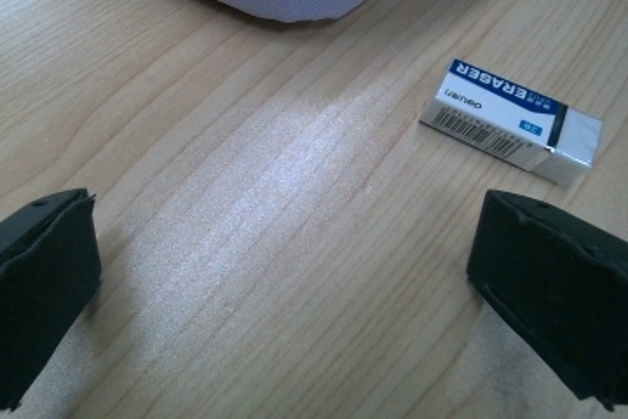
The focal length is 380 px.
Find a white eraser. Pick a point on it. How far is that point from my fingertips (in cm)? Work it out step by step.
Where the fingertips would meet: at (293, 216), depth ~ 11.2 cm
White eraser: at (511, 117), depth ~ 10.1 cm
Ahead = object depth - fingertip depth = 10.1 - 11.2 = -1.1 cm
Right of the fingertips ~ 5.8 cm
Down from the fingertips ~ -2.7 cm
Total distance = sqrt(ahead**2 + right**2 + down**2) = sqrt((-1.1)**2 + 5.8**2 + (-2.7)**2) = 6.5 cm
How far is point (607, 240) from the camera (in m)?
0.060
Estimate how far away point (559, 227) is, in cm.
6.3
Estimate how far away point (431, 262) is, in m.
0.097
